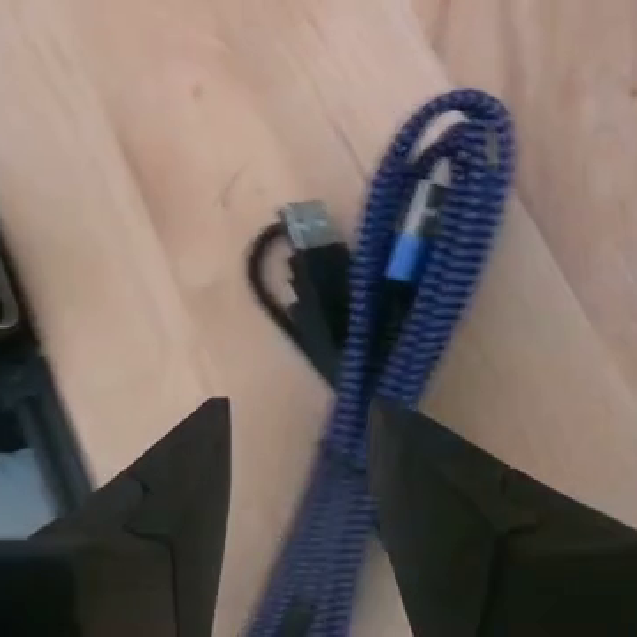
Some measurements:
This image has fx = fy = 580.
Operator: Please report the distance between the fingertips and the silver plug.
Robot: ~0.06 m
